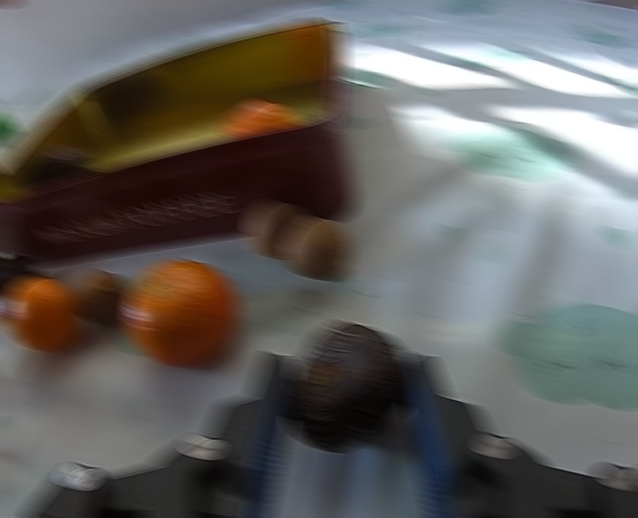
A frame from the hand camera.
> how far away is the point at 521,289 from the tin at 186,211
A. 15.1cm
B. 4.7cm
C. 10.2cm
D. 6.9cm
A
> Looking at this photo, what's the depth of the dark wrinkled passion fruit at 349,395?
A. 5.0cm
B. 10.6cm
B
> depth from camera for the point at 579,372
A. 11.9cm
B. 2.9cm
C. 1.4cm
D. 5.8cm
A
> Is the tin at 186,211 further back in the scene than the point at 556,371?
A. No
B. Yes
B
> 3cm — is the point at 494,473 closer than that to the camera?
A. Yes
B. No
B
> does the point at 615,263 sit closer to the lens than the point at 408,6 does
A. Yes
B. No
A
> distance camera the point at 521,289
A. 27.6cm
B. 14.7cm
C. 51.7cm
B
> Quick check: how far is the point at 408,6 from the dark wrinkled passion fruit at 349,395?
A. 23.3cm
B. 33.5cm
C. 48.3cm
C
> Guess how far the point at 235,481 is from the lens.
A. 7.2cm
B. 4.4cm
A
